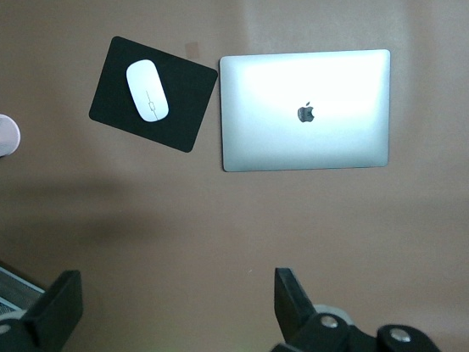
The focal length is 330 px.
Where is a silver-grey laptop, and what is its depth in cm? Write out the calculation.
Pixel: (308, 110)
Edge pixels: (222, 114), (388, 107)
Span in pixels = √((388 − 222)² + (114 − 107)²) = 166 px
True span ≈ 30.2 cm
Distance = focal length × true span ÷ span in pixels = 330 × 30.2 ÷ 166 = 60.0 cm
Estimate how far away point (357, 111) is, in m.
0.593
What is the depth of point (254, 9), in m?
0.587
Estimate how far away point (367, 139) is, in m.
0.599
